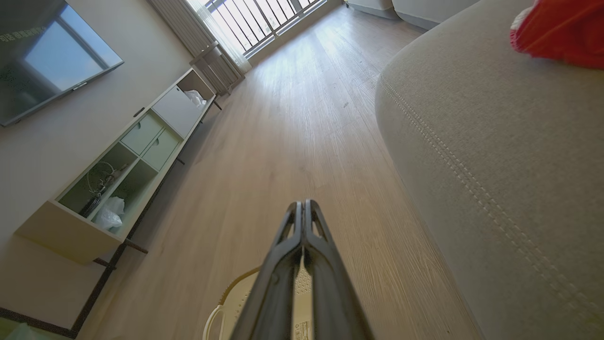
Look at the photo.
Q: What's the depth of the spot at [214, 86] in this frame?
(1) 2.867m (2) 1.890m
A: 1
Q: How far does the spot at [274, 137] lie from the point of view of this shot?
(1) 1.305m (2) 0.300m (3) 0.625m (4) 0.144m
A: 1
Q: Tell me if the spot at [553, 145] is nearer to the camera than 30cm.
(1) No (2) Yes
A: 2
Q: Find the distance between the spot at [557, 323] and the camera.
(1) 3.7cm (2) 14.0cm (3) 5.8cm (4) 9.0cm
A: 2
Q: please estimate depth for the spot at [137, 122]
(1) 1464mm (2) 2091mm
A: 1
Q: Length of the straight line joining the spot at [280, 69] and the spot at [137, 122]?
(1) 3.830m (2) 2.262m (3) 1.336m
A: 3
